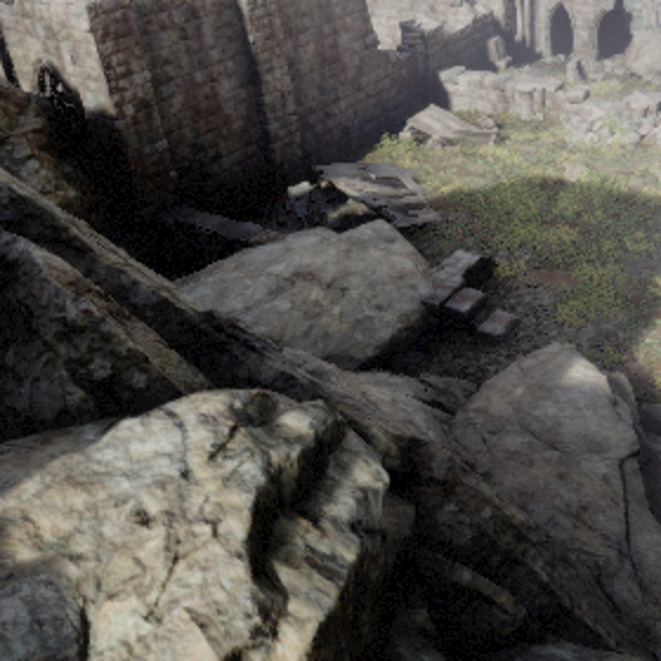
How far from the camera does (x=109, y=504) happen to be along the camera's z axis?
18.5 ft

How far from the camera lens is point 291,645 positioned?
4.66 m

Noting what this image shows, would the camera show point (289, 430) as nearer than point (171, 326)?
Yes

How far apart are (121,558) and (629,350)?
495 inches

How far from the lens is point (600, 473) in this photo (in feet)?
34.6

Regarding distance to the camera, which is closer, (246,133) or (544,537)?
(544,537)

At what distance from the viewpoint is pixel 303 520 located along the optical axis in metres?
5.59

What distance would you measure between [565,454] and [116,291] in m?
6.53

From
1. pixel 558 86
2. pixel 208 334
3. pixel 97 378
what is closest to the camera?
pixel 97 378

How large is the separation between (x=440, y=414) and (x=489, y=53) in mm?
26369

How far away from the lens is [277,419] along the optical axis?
21.5 ft

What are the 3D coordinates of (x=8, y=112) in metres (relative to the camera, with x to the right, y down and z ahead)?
(-7.25, -5.15, 18.78)

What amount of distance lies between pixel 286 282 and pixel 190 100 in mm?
8315

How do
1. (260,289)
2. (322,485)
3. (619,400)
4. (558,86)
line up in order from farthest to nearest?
1. (558,86)
2. (260,289)
3. (619,400)
4. (322,485)

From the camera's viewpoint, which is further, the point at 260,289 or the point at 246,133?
the point at 246,133

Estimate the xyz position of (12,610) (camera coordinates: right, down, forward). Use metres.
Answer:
(-1.76, 1.57, 5.09)

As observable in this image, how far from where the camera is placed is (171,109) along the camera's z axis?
22.5 m

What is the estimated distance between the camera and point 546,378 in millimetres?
12982

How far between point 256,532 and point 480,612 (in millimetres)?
2491

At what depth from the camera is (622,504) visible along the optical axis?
10.0 m

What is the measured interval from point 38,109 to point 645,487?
16632 millimetres

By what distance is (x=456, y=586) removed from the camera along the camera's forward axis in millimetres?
6775

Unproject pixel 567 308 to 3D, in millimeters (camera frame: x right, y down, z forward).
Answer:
(5448, -503, 16741)
